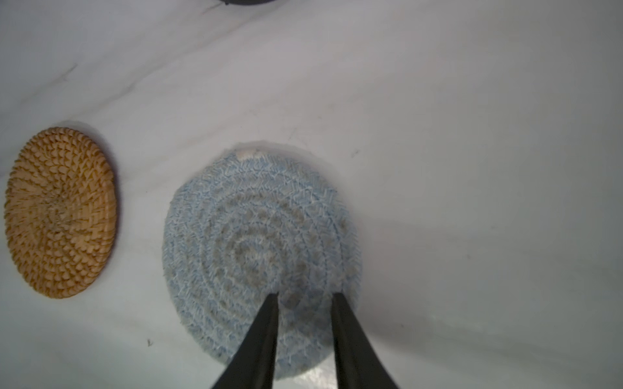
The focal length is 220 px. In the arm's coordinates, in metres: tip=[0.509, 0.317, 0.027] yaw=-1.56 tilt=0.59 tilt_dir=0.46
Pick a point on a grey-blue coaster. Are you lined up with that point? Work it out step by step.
Grey-blue coaster: at (260, 242)
Where the gripper would land: (304, 301)
Gap right in the picture ~ -0.022 m
Gap up in the picture ~ 0.023 m
Picture right, in the arm's axes = (cos(yaw), sin(yaw)) = (cos(-1.56), sin(-1.56)) = (0.011, -1.000)
Picture up, in the arm's axes = (-sin(yaw), cos(yaw)) = (1.000, 0.011)
Move = gap right * picture right + gap up * picture up = -0.022 * (0.011, -1.000) + 0.023 * (1.000, 0.011) = (0.023, 0.022) m
Target = tip + move = (0.509, 0.317) + (0.023, 0.022) = (0.532, 0.339) m
Distance to move = sqrt(0.023**2 + 0.022**2) = 0.032 m
Lined up (within 0.02 m)? 0.032 >= 0.02, so no
